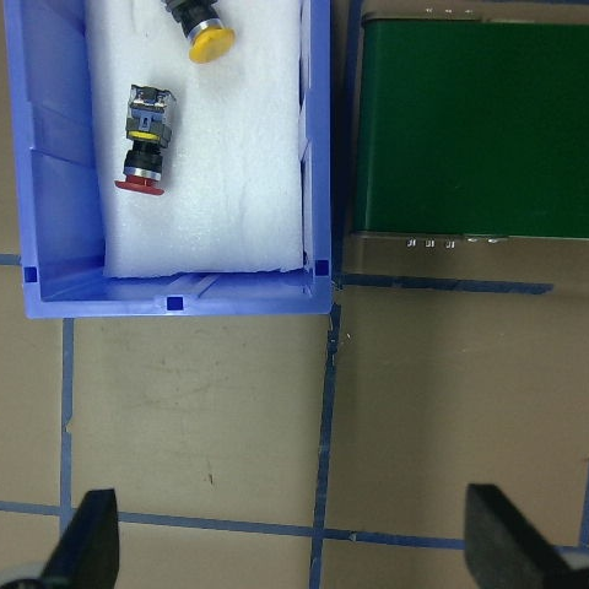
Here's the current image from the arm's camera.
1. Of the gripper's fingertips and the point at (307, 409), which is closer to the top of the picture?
the point at (307, 409)
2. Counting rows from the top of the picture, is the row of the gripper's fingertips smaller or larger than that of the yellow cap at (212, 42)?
larger
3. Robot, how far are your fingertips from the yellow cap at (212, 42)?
0.37 m
